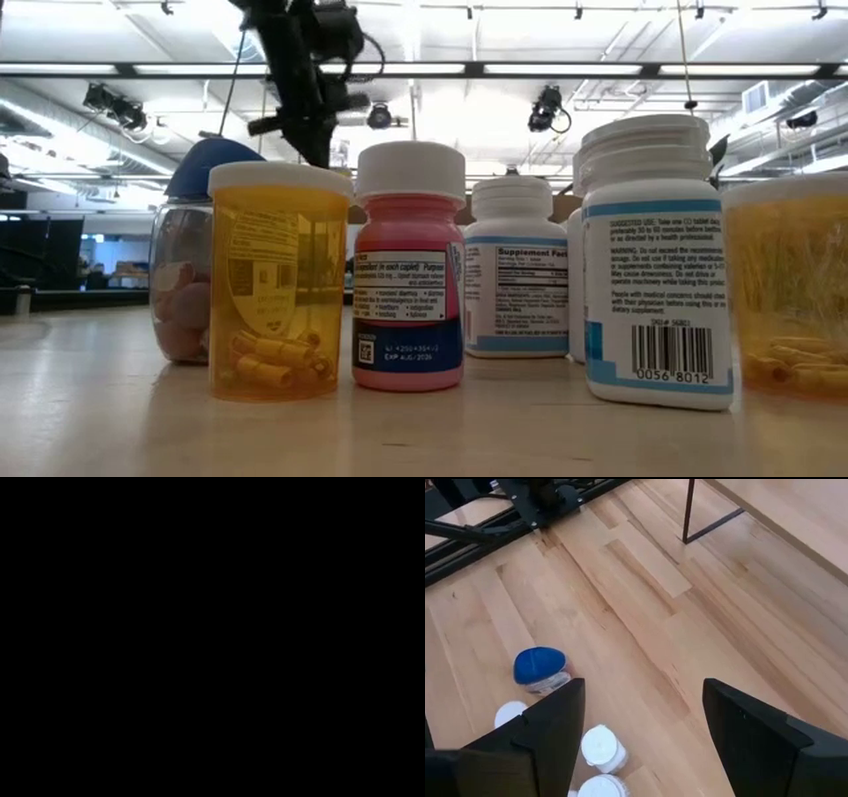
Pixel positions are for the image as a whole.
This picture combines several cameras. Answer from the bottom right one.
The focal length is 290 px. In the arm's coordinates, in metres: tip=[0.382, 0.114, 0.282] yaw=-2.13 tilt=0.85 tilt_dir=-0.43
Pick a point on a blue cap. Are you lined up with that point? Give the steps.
Blue cap: at (538, 666)
Going straight down, the gripper lands at: (663, 761)
Gap right in the image ~ -0.141 m
Gap up in the image ~ 0.099 m
Image right, in the arm's axes = (cos(yaw), sin(yaw)) = (cos(-2.13), sin(-2.13)) = (-0.531, -0.848)
Image up, in the arm's axes = (-sin(yaw), cos(yaw)) = (0.848, -0.531)
Move = gap right * image right + gap up * image up = -0.141 * (-0.531, -0.848) + 0.099 * (0.848, -0.531) = (0.159, 0.067) m
New position = tip + move = (0.382, 0.114) + (0.159, 0.067) = (0.541, 0.181) m
Length of the move = sqrt(0.159**2 + 0.067**2) = 0.173 m
Lined up (within 0.02 m)? 0.173 >= 0.02, so no
